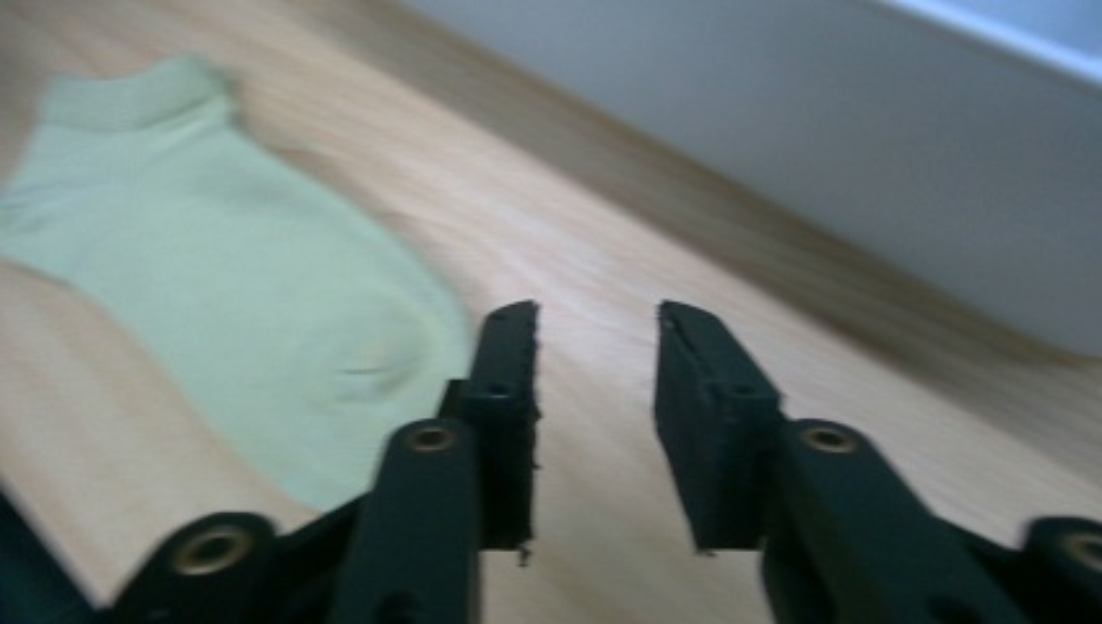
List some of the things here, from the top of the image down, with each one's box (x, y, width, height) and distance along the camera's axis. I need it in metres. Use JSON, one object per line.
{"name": "white plastic box", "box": [408, 0, 694, 356], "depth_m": 0.097}
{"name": "light green sock", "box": [0, 57, 473, 453], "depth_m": 0.172}

